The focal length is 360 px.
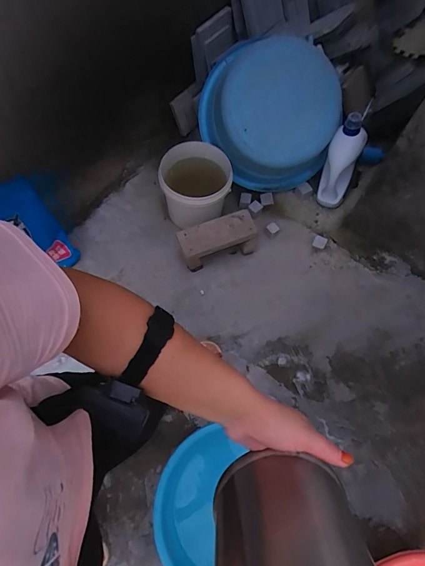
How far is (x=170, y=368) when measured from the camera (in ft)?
1.131

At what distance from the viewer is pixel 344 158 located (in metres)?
1.288

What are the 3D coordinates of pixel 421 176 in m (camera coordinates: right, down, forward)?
(0.591, -0.301, 1.017)

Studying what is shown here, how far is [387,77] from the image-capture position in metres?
1.625

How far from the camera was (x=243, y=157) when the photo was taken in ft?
4.309

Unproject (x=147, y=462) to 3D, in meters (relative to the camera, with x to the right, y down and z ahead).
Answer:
(-0.207, 0.575, 1.153)

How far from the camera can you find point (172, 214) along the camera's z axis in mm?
1352

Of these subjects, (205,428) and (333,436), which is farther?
(333,436)

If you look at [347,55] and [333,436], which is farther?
[347,55]

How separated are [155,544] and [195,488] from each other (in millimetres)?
184

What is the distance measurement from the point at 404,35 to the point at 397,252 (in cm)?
105.7

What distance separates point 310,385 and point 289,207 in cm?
68.9

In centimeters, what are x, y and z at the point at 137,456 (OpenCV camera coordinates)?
(-24.2, 56.4, 116.7)

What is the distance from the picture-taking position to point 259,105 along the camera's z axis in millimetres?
1261

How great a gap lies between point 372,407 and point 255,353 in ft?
1.411

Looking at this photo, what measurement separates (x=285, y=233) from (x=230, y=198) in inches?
10.36

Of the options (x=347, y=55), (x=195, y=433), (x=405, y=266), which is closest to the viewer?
(x=195, y=433)

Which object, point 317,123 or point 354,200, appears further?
point 354,200

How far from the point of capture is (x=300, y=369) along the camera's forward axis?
1.271 m

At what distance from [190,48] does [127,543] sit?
5.450 ft

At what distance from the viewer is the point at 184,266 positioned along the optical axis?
4.572 feet

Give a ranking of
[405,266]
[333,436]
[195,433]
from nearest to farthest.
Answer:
[195,433] < [333,436] < [405,266]

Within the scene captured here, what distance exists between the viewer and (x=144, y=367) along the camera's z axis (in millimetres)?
345
